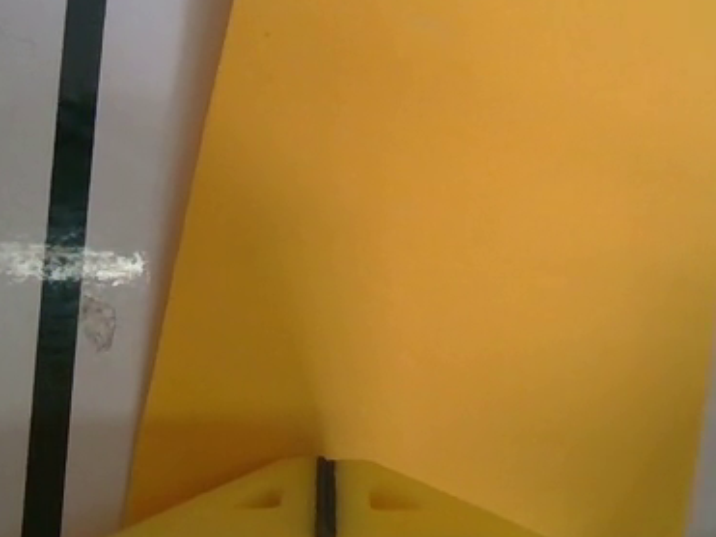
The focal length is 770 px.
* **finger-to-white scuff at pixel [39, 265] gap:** 45 millimeters
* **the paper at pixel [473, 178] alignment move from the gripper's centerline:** 21 millimeters right, then 30 millimeters up
